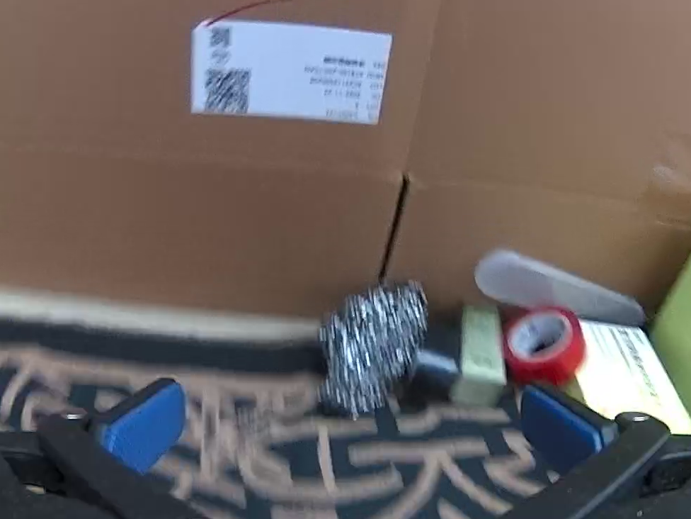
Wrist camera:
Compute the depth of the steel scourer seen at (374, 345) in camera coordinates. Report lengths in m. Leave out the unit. 0.235
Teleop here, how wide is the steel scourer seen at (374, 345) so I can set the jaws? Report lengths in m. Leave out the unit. 0.045
